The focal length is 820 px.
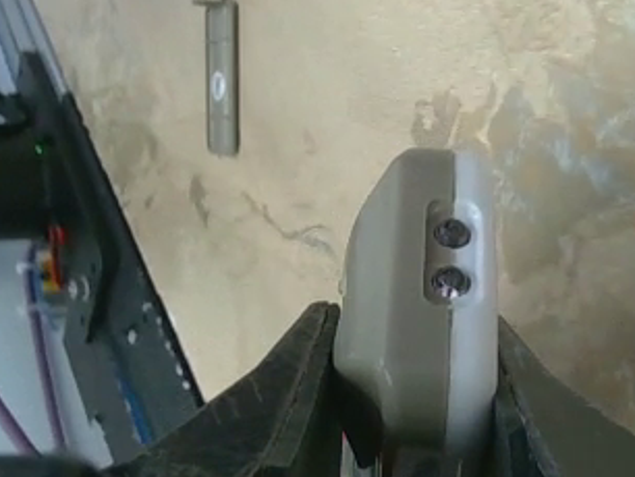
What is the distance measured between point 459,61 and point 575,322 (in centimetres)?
7.0

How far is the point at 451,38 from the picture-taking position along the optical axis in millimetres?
199

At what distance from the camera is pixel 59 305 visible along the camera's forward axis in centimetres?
52.1

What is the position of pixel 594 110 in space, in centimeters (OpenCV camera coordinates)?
(5.7, -2.6, 16.2)

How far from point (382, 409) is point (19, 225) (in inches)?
16.30

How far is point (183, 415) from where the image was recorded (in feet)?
1.21

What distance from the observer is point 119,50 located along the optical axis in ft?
1.37

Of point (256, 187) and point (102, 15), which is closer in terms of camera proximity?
point (256, 187)

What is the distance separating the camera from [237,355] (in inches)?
12.71

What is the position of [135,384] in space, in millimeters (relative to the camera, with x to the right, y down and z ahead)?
(-89, 73, 420)

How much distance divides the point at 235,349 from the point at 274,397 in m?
0.23

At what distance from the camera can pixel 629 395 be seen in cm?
16.0

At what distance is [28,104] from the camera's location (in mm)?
539

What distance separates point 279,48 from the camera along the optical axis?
10.88 inches

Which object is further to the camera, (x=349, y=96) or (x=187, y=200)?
(x=187, y=200)

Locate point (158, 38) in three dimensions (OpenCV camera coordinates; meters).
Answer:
(-0.070, -0.089, 0.371)

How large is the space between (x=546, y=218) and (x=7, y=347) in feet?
1.87

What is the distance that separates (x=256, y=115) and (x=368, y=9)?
7.7cm

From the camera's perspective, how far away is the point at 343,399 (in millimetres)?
111

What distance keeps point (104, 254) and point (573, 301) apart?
1.006 feet

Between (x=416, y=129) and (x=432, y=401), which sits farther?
(x=416, y=129)

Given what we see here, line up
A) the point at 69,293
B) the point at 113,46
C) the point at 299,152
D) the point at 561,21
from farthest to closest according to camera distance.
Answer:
the point at 69,293 → the point at 113,46 → the point at 299,152 → the point at 561,21

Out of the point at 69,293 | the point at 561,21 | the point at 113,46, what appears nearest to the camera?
the point at 561,21
